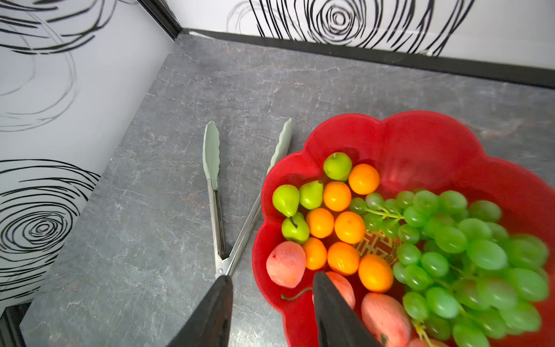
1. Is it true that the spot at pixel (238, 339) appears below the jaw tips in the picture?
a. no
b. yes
b
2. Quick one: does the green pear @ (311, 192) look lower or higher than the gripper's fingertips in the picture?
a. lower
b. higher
b
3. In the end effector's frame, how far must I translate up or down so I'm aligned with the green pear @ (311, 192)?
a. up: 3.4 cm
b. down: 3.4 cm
b
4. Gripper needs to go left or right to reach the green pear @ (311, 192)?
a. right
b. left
a
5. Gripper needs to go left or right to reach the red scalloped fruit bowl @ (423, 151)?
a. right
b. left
a
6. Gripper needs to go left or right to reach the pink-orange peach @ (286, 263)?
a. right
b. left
a
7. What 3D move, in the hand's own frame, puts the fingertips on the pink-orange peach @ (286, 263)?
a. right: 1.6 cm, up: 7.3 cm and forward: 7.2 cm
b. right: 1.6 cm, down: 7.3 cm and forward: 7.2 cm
b
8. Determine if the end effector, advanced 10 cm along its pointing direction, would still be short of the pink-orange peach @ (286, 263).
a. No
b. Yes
a
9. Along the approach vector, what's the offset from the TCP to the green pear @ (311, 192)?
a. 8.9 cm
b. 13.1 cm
b
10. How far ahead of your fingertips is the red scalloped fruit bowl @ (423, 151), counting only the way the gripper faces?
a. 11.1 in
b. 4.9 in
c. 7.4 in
b
